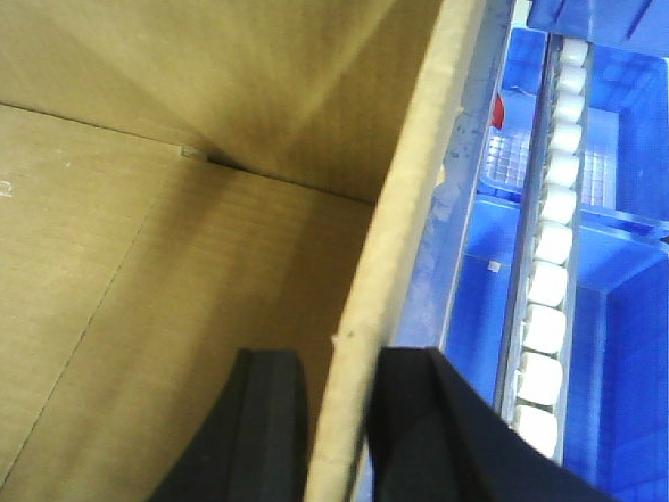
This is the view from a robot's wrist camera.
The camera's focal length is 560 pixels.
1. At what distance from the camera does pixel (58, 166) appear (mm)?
338 mm
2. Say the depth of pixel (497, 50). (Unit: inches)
16.7 in
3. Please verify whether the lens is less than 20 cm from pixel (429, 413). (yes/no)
yes
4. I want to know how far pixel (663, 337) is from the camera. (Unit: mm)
800 mm
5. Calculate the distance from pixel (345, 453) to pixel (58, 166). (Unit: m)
0.308 m
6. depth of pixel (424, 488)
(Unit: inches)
3.2 in
